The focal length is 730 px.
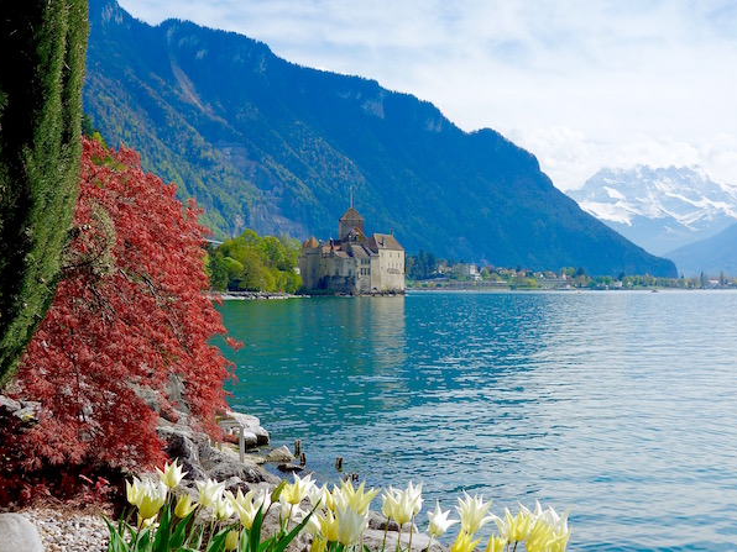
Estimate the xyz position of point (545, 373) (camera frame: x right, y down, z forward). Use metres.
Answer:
(9.31, 5.12, 38.27)

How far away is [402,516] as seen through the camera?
12.7ft

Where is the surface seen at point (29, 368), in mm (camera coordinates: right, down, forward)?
(-4104, 1122, 8792)

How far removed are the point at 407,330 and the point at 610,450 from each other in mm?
46688

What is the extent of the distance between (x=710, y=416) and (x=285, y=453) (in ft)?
52.7

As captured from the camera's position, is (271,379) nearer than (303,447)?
No

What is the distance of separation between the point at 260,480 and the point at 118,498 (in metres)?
4.78

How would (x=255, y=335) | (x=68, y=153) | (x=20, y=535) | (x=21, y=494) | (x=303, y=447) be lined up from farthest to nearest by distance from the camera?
1. (x=255, y=335)
2. (x=303, y=447)
3. (x=21, y=494)
4. (x=68, y=153)
5. (x=20, y=535)

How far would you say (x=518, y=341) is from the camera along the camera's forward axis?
57.2m

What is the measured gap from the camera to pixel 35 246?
6.94 m

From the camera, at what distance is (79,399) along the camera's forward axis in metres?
9.43

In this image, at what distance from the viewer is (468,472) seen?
61.7 feet

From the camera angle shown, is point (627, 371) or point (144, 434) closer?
point (144, 434)

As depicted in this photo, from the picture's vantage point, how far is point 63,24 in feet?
22.8

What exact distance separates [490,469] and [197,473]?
32.8 feet

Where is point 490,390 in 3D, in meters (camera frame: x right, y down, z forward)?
(5.46, 5.16, 32.72)

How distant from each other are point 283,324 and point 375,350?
21769 mm

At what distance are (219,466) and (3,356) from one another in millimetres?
6858

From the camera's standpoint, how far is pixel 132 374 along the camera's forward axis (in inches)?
375

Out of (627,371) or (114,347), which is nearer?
(114,347)

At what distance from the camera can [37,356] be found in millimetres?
8901

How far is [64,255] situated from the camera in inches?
329

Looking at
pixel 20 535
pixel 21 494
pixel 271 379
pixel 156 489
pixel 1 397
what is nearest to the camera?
pixel 156 489
